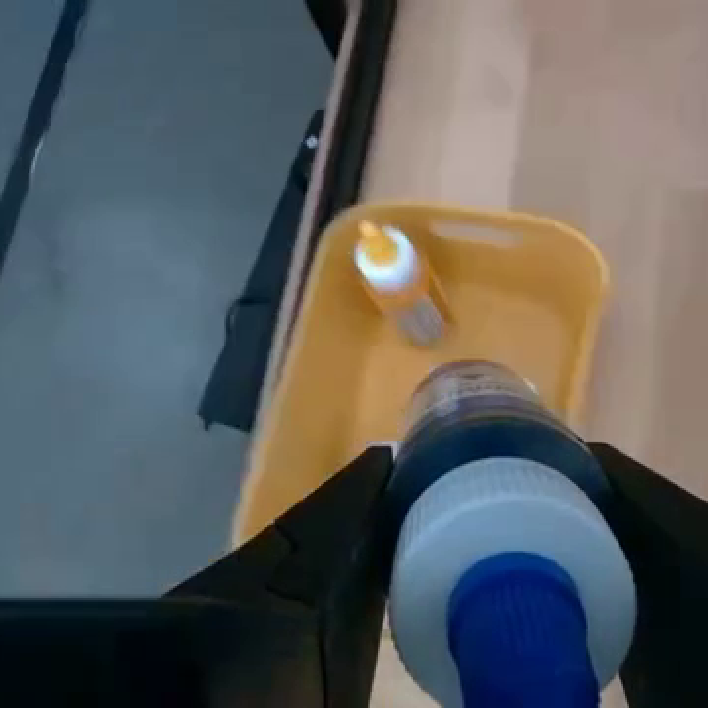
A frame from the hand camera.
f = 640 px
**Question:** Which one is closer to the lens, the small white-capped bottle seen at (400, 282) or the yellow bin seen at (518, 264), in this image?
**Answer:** small white-capped bottle

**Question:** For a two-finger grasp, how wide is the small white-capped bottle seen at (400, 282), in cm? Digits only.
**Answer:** 3.1

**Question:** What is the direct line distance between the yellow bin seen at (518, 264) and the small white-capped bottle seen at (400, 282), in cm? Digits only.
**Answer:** 7.8

